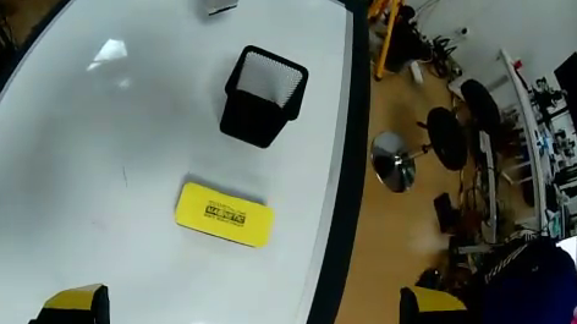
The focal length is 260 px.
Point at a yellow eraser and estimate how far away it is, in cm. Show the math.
Location: (208, 210)
Edge pixels: (178, 201), (270, 230)
Size in the image = √((270 - 178)² + (230 - 201)²) = 96 px
Physical size ≈ 11.0 cm
Distance = focal length · physical size / size in the image = 260 · 11.0 / 96 = 29.8 cm
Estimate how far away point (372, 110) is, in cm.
148.0
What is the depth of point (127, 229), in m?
0.281
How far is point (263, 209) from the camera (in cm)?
29.9
